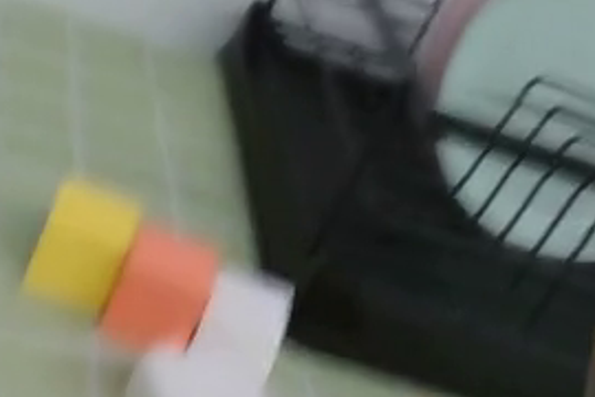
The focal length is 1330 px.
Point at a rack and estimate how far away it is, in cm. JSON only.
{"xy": [410, 290], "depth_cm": 63.5}
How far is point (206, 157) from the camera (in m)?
0.709
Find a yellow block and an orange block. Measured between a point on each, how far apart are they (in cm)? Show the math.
Yellow block: at (91, 223), depth ≈ 53.4 cm
Orange block: at (161, 294), depth ≈ 52.5 cm
Offset across the image ≈ 3.9 cm
Depth offset = 53.4 - 52.5 = 0.9 cm
Straight-line distance = √(offset across the image² + depth offset²) = √(3.9² + 0.9²) = 4.0 cm
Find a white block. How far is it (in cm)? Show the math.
Pixel: (250, 309)
Opposite edges: (205, 306), (283, 337)
Span in the image = √((283 - 205)² + (337 - 306)²) = 84 px
Physical span ≈ 3.4 cm
Distance from the camera = focal length × physical span / span in the image = 1330 × 3.4 / 84 = 53.8 cm
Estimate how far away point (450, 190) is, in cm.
70.3
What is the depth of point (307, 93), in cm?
77.6
